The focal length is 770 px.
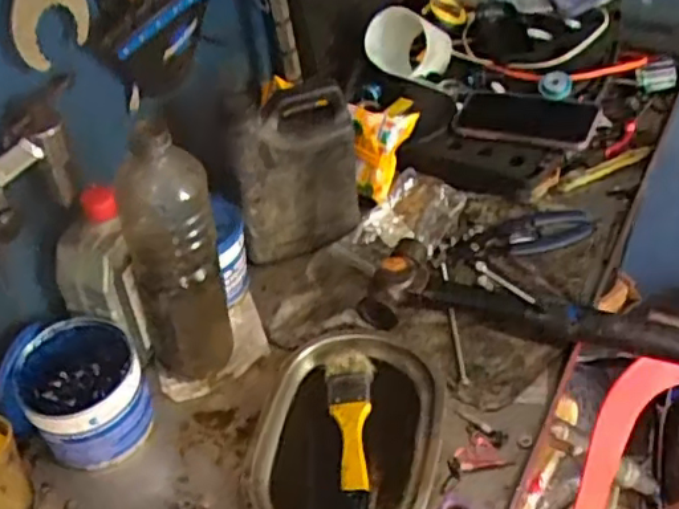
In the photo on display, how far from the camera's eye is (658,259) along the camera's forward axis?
1172 millimetres

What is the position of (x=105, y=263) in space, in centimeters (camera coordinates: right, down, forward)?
(-19.8, 0.7, 63.9)

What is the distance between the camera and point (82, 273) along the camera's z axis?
64.8cm

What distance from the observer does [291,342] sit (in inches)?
29.80

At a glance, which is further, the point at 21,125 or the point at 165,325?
the point at 165,325

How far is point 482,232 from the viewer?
2.752ft

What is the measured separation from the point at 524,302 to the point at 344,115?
0.254m

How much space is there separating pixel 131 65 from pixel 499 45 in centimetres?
56.6

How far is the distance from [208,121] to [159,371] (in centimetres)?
27.6

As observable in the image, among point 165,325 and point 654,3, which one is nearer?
point 165,325

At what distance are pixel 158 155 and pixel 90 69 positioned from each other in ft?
0.444

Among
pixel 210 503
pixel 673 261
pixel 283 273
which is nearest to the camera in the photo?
pixel 210 503

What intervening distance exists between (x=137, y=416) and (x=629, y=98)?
0.708 m

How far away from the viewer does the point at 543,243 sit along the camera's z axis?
2.703 ft

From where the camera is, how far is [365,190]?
889 millimetres

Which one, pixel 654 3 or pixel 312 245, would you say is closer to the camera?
pixel 312 245

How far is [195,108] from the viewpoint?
0.807 m

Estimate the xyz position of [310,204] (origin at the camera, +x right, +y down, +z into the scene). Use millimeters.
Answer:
(-31, -53, 815)

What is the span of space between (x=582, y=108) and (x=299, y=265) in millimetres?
398

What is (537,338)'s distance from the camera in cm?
72.0

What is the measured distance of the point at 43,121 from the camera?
0.591 m

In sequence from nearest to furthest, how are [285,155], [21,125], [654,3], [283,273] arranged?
[21,125] < [285,155] < [283,273] < [654,3]

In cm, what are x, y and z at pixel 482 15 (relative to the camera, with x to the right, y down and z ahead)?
(19.3, -32.5, 104.9)
